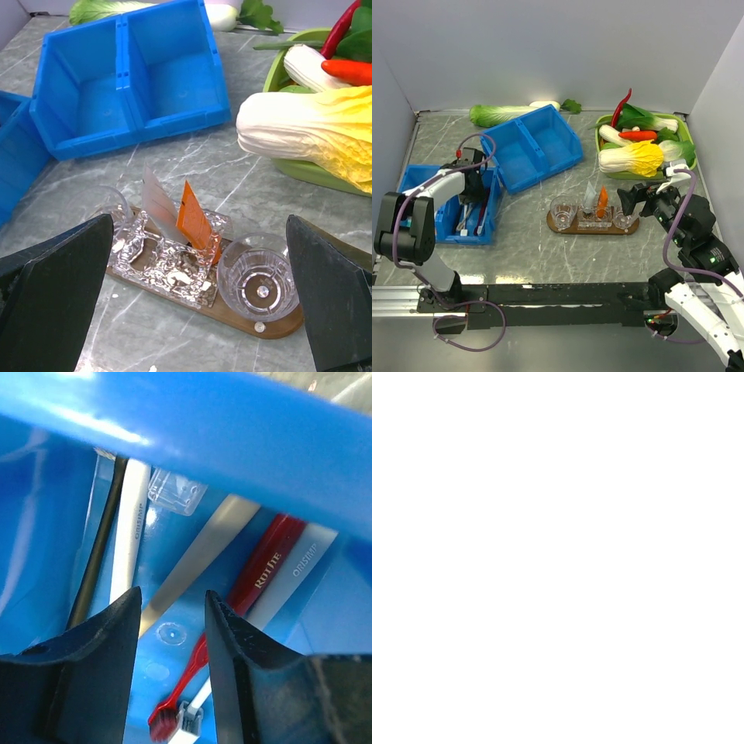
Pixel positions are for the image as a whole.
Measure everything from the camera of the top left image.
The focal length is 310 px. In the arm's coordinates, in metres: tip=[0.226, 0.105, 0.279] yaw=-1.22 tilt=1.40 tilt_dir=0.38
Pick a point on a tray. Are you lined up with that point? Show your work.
Tray: pixel (284, 326)
Spot straight below the gripper: (241, 300)
Error right in the image ≈ 0.046 m
Error up in the image ≈ -0.028 m
Image right, in the arm's axes = (cos(yaw), sin(yaw)) = (cos(-1.22), sin(-1.22)) = (0.344, -0.939)
Image up, in the arm's axes = (-sin(yaw), cos(yaw)) = (0.939, 0.344)
Move = error right × image right + error up × image up = 0.046 × (0.344, -0.939) + (-0.028) × (0.939, 0.344) = (-0.010, -0.053) m
New position = tip + move = (0.226, 0.105) + (-0.010, -0.053) = (0.216, 0.052) m
Distance to move = √((-0.010)² + (-0.053)²) = 0.054 m
Lined up (within 0.02 m)? 0.054 ≥ 0.02, so no
